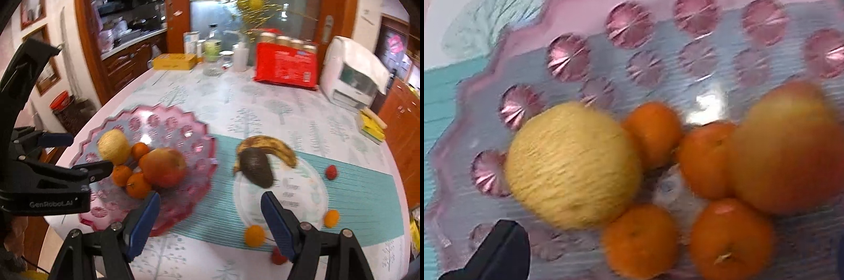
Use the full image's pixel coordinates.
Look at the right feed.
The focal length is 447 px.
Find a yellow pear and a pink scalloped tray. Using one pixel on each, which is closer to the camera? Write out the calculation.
Yellow pear: at (572, 165), depth ≈ 19.1 cm
Pink scalloped tray: at (652, 32), depth ≈ 28.2 cm
Depths: 19.1 < 28.2
Closer: yellow pear
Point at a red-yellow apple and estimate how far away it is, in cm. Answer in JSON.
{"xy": [793, 151], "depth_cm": 19.4}
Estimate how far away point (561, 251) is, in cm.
23.7
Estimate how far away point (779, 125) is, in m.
0.197
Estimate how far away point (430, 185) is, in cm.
28.8
